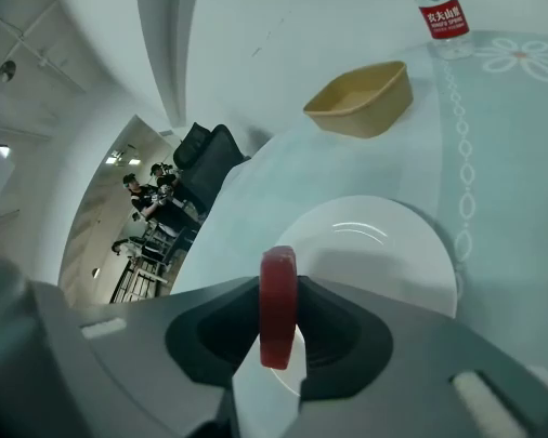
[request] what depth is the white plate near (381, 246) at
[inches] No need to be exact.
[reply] 4
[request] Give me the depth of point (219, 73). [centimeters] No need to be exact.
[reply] 66
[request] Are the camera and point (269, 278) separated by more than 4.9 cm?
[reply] yes
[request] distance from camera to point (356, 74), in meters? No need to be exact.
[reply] 0.19
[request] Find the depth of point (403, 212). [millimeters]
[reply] 98
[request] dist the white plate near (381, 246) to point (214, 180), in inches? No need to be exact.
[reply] 44
